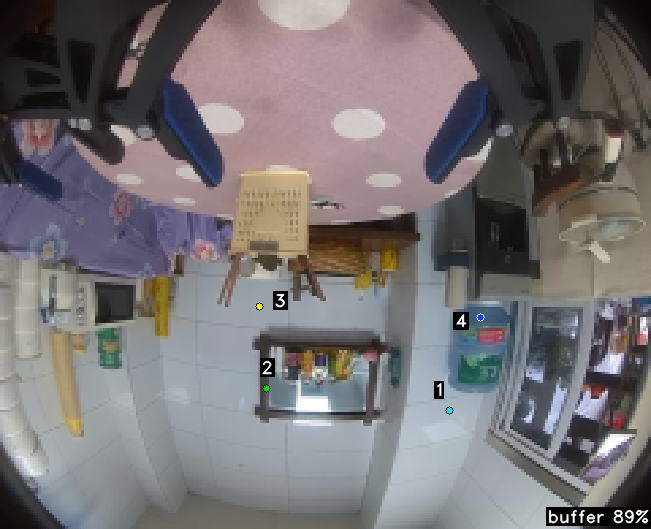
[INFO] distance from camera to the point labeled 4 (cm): 87.8
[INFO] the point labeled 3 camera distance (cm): 143.9
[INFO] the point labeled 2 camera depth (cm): 134.8
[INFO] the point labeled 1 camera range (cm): 101.3
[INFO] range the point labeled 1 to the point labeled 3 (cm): 124.5
